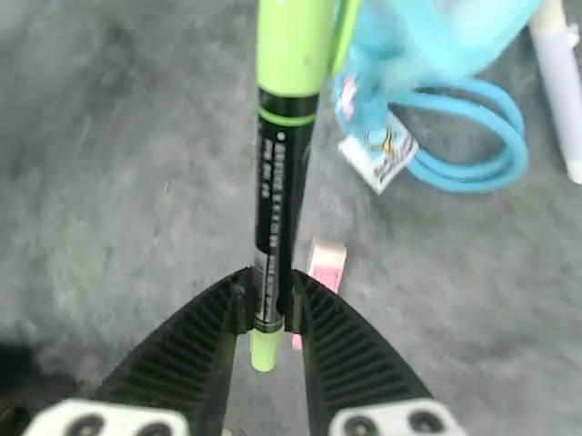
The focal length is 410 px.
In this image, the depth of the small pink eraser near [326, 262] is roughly 194 millimetres.
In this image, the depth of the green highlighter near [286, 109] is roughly 88 millimetres.
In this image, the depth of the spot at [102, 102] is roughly 179 millimetres.
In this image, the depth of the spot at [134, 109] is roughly 180 millimetres.
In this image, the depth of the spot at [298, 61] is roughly 81 millimetres.
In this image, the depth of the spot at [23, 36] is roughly 169 millimetres.
